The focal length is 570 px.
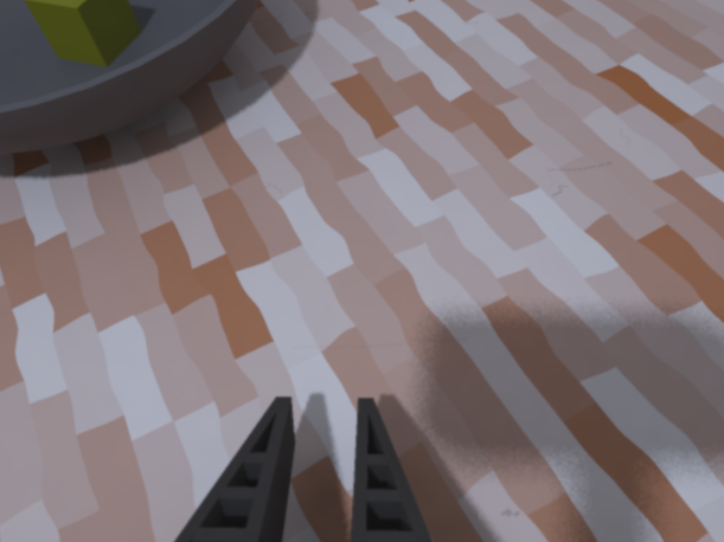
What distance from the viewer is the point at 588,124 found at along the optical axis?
18.8cm

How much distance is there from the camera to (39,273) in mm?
170

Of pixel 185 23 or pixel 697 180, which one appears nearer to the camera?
pixel 697 180

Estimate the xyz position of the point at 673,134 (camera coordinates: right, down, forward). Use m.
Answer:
(0.101, -0.044, 0.183)

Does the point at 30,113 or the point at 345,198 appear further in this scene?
the point at 345,198

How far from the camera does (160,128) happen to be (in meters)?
0.204

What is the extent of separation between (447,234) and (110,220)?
0.106m

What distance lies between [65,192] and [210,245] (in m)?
0.059

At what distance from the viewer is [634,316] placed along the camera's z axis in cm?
14.7

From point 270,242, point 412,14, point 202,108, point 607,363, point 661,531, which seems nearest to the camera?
point 661,531

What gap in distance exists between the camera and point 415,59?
215mm

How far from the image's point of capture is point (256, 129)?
0.654 feet

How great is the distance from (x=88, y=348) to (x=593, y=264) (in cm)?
14.0

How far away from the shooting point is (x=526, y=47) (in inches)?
8.44

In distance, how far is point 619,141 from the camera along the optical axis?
183mm

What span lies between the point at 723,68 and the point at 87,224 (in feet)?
0.733

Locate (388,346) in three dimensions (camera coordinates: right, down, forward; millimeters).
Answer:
(7, 20, 147)
